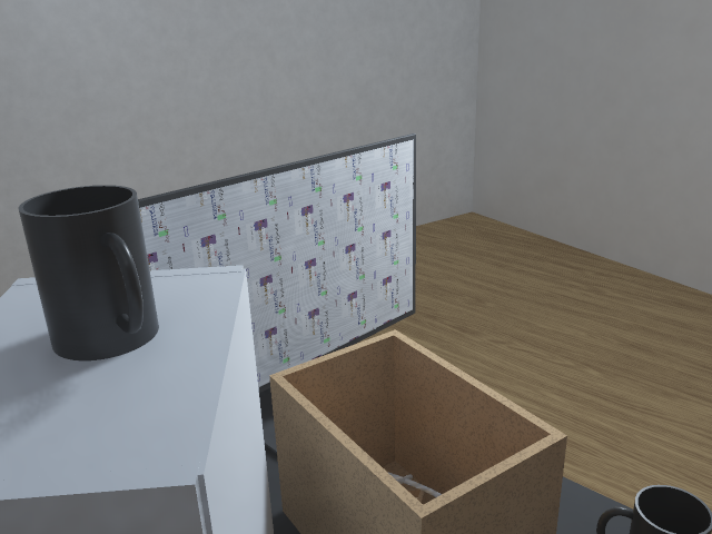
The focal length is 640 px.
**what is distance of pixel [384, 312] to the camera
[A] 555 mm
[B] 810 mm
[C] 1182 mm**
[C]

**depth from camera for the mug at [91, 270]
[A] 459 mm
[B] 99 mm
[C] 213 mm
[D] 989 mm**
[A]

**Which of pixel [451, 424] or pixel [239, 361] is the shorter distance from the camera?
[A] pixel [451, 424]
[B] pixel [239, 361]**
[B]

**Tell me how far into the scene pixel [256, 196] sits, measured from the camera.
[A] 480 mm
[B] 910 mm**
[B]

